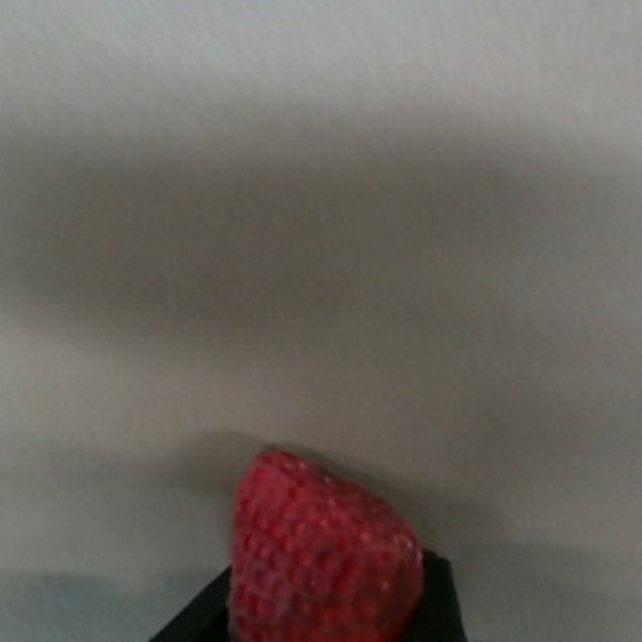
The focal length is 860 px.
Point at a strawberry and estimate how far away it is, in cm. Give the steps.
Location: (317, 574)
Opposite edges: (230, 572), (422, 586)
Size in the image = sqrt((422 - 230)^2 + (586 - 572)^2) = 193 px
Physical size ≈ 3.0 cm
Distance from the camera = focal length * physical size / size in the image = 860 * 3.0 / 193 = 13.4 cm
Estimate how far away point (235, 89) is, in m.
0.13
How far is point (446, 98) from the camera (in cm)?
13.0
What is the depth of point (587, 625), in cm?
16.0
